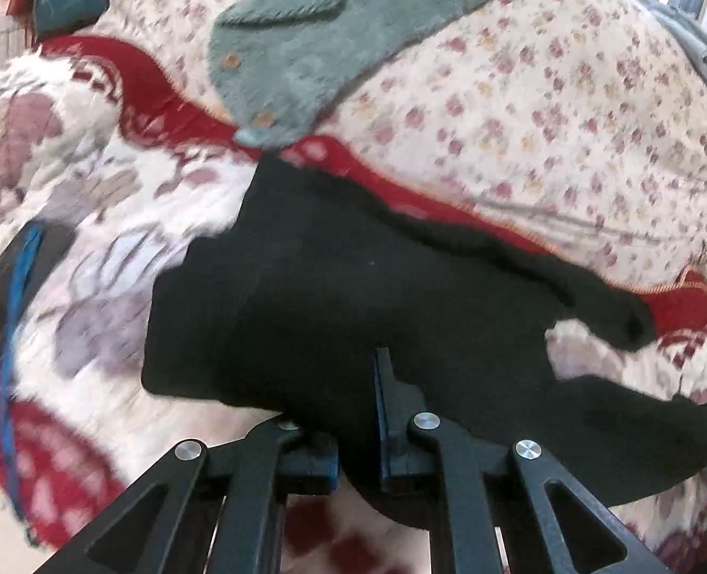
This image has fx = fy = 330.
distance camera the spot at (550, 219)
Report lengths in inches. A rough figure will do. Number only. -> 17
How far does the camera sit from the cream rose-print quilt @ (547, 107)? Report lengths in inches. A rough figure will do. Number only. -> 15
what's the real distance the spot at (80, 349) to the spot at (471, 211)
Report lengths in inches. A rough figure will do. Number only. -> 18
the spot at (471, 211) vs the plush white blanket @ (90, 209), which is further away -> spot at (471, 211)
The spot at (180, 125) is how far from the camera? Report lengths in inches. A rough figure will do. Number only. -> 15
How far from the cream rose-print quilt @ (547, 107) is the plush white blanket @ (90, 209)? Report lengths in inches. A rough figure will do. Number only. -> 24
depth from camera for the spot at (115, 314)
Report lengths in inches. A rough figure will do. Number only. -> 6
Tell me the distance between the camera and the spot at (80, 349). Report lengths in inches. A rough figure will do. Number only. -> 6
